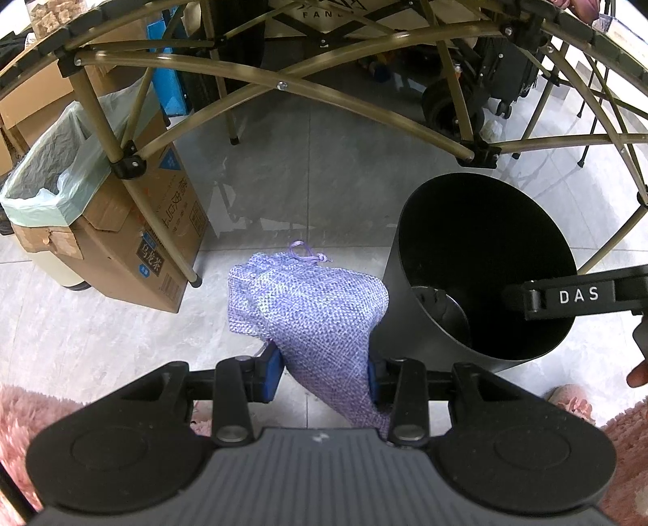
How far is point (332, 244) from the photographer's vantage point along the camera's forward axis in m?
0.59

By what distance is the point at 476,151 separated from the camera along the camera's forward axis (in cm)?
26.8

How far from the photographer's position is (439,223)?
14.60 inches

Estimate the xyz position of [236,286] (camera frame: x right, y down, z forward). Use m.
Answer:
(-0.044, 0.008, 0.152)

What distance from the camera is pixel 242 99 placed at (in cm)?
22.8

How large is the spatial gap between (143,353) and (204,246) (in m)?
0.25

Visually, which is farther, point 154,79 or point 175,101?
point 175,101

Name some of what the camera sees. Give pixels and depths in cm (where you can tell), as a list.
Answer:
- cardboard box (154, 247): 42.2 cm
- black round bin (478, 275): 42.9 cm
- green bag (48, 182)
- purple mesh drawstring bag (312, 311)

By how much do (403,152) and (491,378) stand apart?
2.444 feet

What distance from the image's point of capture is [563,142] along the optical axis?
240mm

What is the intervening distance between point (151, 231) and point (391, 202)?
48.1 cm

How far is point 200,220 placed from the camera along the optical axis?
1.898ft

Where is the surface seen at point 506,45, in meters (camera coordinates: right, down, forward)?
(0.443, -0.541, 0.465)

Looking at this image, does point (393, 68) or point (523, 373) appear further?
point (393, 68)

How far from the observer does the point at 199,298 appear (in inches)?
21.09

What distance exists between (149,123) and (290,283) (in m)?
0.37

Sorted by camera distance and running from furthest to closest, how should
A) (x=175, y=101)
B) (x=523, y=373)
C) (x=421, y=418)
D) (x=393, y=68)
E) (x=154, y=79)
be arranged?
(x=393, y=68)
(x=175, y=101)
(x=154, y=79)
(x=523, y=373)
(x=421, y=418)

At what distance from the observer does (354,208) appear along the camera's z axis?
63.0 cm
